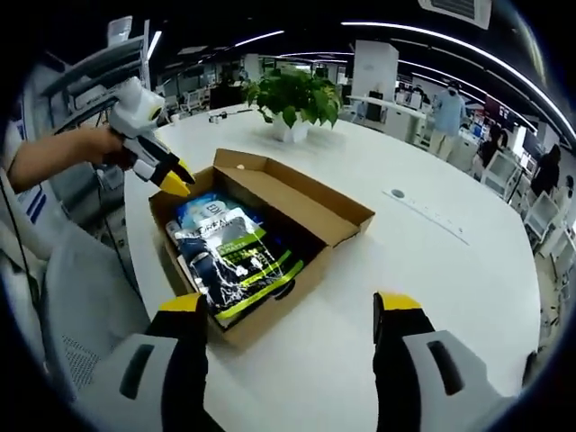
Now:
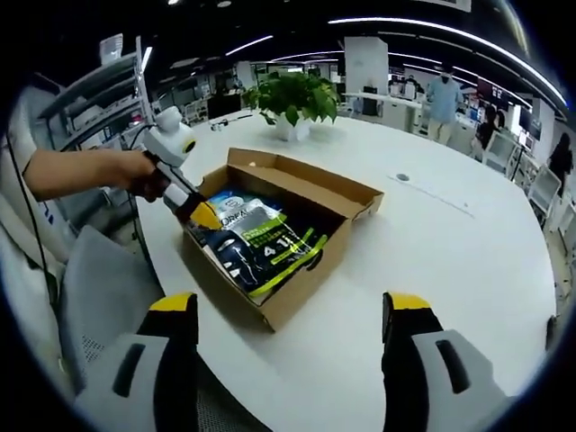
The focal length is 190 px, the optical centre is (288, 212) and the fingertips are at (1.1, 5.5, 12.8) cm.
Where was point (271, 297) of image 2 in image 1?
[237, 323]
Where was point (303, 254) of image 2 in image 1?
[276, 279]
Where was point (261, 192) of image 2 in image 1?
[244, 200]
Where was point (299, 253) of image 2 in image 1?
[271, 277]
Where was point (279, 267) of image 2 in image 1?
[249, 290]
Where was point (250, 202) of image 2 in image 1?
[231, 211]
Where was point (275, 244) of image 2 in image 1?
[248, 263]
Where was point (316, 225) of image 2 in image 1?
[294, 247]
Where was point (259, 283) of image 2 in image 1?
[227, 306]
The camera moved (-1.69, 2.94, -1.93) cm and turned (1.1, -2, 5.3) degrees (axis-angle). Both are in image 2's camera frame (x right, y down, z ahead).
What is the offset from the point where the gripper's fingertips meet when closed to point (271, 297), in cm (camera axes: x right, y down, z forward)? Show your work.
Same point in image 1: (237, 323)
Lens distortion: too large to triangulate
Estimated depth ≈ 15.7 cm
Right of the camera ≈ -1.6 cm
Down from the camera ≈ 7.5 cm
From the fingertips = (right, down, depth) - fingertips = (-1.6, 7.5, 15.7) - (1.1, 5.5, 12.8) = (-2.7, 2.0, 2.9) cm
Between the fingers? no
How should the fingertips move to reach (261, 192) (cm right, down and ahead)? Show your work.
Same point in image 1: (244, 200)
Lens distortion: small
Without the rotation = (244, 200) rotated by (-1.1, 2, -5.3) degrees = (250, 208)
Shift in y = 208 - 192 = 16 px
Pixels from centre = 208 - 212 = -4 px
Depth = (focal length × move down - pixels from centre × move ahead) / shift = (190 × 2.94 - (-4) × (-1.93)) / 16 = (558.6 - 7.72) / 16 = 550.88 / 16 = 34.4 cm
Right of the camera ≈ -5.0 cm
Down from the camera ≈ -3.8 cm
From the fingertips = (right, down, depth) - fingertips = (-5.0, -3.8, 34.4) - (1.1, 5.5, 12.8) = (-6.1, -9.3, 21.6) cm
Between the fingers? no
